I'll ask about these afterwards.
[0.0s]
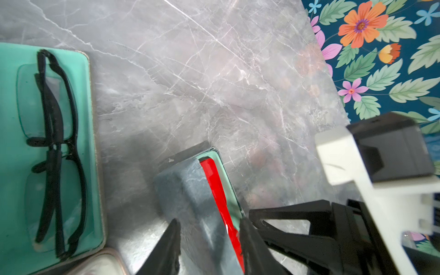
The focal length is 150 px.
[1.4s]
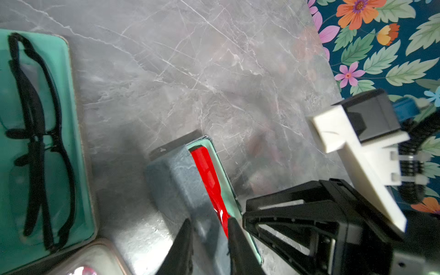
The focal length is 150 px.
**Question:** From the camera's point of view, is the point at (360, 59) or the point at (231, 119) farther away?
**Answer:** the point at (360, 59)

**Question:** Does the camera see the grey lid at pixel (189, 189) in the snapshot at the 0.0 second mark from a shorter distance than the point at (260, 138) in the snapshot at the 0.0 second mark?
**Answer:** yes

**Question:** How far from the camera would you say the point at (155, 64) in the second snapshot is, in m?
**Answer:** 0.183 m

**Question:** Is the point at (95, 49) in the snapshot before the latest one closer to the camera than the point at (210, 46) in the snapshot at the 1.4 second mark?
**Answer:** yes

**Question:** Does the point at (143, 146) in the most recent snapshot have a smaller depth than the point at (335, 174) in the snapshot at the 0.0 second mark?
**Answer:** no

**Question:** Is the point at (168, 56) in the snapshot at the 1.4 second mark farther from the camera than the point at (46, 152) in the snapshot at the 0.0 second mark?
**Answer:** yes

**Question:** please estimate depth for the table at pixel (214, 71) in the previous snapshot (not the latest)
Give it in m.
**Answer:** 0.228 m

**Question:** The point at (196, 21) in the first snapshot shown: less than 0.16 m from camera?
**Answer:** no

